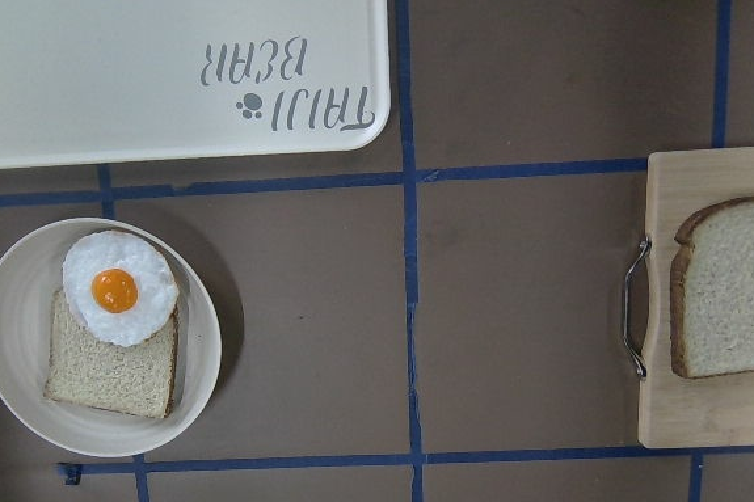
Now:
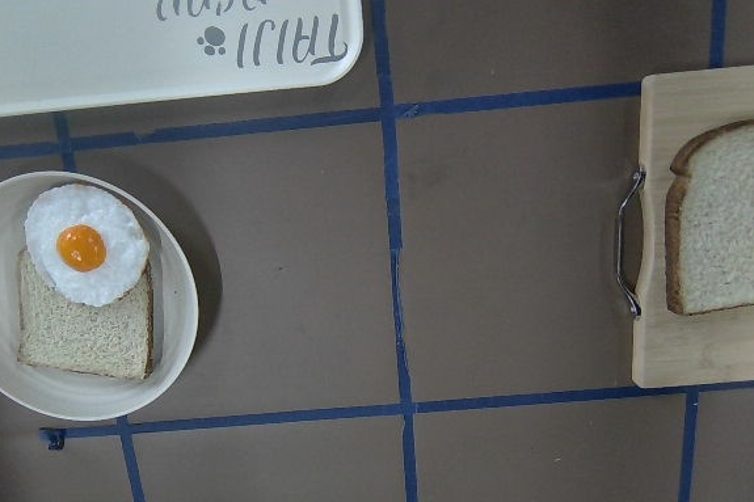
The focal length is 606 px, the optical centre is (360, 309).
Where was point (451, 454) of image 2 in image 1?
out of view
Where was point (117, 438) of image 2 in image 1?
[132, 476]
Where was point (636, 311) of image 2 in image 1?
[642, 373]
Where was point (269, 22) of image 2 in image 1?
[303, 91]
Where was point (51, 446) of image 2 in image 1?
[68, 481]
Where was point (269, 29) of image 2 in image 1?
[303, 97]
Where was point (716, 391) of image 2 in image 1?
[720, 454]
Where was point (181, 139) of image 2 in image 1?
[215, 193]
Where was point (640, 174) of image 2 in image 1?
[646, 243]
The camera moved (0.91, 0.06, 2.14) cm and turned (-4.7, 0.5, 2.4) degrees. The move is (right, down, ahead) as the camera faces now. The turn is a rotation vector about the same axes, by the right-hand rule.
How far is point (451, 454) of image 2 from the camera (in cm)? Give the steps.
In image 1: out of view, so can't triangulate
Depth: about 52.6 cm
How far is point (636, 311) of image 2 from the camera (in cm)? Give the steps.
In image 1: (642, 373)
Lens distortion: small
Corrected for the turn = (642, 373) rotated by (4.7, -0.5, -2.4) degrees = (636, 311)
Parallax in x = 636 - 636 = 0 px, too small to triangulate
Depth: about 47.5 cm
